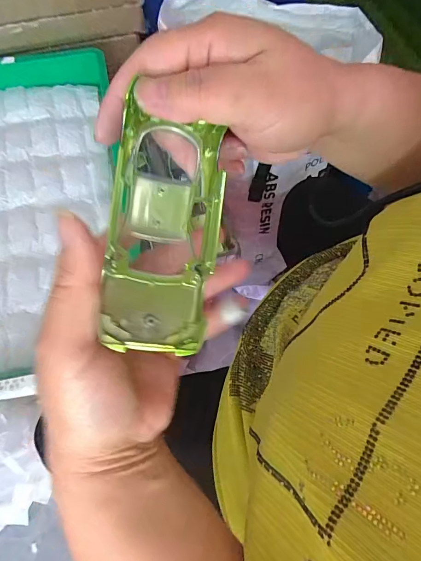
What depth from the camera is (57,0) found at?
0.595 m

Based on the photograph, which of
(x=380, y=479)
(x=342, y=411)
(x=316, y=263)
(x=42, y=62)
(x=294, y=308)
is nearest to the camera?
(x=380, y=479)

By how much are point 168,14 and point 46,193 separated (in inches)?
16.50

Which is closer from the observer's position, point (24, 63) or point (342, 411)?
point (342, 411)

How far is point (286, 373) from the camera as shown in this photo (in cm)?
23.0

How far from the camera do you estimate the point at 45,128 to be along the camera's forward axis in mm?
608

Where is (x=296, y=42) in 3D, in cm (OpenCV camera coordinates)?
(4.3, -12.0, 18.5)

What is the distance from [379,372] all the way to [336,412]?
0.088 ft

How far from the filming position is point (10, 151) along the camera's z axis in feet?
1.931

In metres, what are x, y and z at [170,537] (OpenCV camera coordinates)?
(-0.020, 0.129, 0.184)

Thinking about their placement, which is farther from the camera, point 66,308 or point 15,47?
point 15,47

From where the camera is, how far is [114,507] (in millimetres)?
174

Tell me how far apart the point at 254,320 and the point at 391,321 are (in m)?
0.213

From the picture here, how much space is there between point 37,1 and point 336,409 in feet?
2.420

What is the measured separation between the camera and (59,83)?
659 mm

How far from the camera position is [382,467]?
144 mm

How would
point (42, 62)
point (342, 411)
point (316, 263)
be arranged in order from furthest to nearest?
point (42, 62)
point (316, 263)
point (342, 411)

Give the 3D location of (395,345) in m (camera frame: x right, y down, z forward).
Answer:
(0.087, 0.031, 0.172)

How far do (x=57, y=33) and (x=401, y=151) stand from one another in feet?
2.157

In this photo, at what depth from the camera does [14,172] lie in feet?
1.874

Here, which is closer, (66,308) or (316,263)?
(66,308)

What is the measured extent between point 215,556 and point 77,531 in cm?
7.7

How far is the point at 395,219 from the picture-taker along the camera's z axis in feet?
0.707
